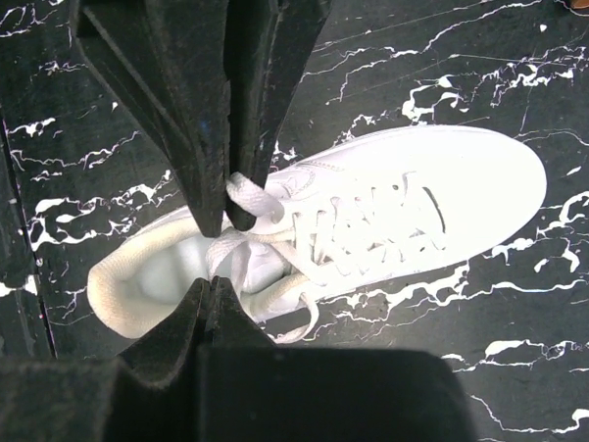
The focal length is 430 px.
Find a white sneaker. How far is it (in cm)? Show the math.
Pixel: (410, 198)
Edge pixels: (113, 330), (512, 139)
Apparent size = √((512 − 113)² + (330 − 139)²) = 442 px
Real size ≈ 26.2 cm
Depth = focal length × real size ÷ apparent size = 430 × 26.2 ÷ 442 = 25.5 cm
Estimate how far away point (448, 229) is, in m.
0.239
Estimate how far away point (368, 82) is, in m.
0.311
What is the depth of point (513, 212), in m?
0.252
